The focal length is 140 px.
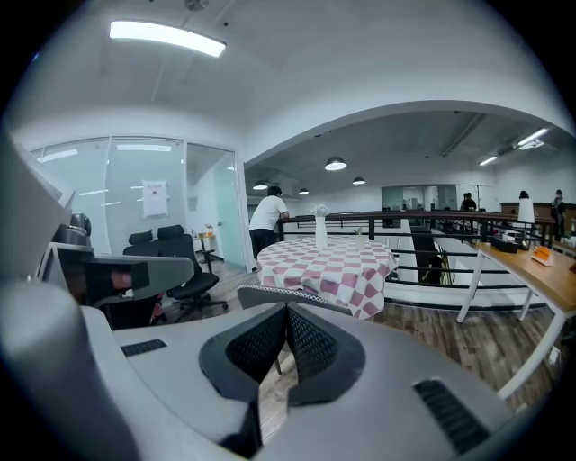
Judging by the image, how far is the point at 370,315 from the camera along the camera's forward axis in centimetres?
61.6

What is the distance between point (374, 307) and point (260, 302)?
0.611 metres

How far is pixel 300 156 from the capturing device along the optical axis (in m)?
4.673

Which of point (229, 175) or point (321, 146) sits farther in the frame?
point (321, 146)

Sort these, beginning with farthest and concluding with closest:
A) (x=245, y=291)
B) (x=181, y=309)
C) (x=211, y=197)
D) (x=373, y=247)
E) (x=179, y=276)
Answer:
(x=211, y=197), (x=181, y=309), (x=373, y=247), (x=245, y=291), (x=179, y=276)

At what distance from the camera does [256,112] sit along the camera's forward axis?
2041 mm

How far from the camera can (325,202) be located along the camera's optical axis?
623.7 centimetres

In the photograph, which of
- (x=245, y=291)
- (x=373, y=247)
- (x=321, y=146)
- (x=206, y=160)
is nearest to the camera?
(x=245, y=291)

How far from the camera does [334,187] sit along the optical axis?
5.668m

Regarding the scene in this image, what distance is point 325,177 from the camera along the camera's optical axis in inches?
227.99

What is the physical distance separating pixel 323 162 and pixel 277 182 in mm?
2225

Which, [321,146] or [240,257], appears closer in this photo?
[240,257]

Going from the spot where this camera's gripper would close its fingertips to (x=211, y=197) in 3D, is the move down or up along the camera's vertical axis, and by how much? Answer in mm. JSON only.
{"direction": "up", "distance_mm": 1014}

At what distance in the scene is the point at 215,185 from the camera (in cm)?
285.3

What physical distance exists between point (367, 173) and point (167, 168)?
6.101m

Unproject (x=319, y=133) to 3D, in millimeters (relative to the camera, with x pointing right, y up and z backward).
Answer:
(425, 1403, -1611)

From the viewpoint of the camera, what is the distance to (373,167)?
4561 millimetres

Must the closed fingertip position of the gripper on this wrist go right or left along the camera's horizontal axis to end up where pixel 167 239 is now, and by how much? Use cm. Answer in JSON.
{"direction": "left", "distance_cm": 146.7}

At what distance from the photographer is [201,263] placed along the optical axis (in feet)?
10.947

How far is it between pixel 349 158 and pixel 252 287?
5955 mm

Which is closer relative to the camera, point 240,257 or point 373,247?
point 373,247

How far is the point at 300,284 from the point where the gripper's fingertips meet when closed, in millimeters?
548

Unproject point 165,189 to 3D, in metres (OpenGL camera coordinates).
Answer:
(-1.679, 0.615, -1.424)

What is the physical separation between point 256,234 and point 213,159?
1754 millimetres

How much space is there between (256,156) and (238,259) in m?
2.050

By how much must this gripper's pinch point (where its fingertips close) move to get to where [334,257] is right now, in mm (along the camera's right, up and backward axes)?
(285, -88, -686)

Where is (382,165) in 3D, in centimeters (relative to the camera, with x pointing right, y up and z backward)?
(364.3, 270.6, -434.2)
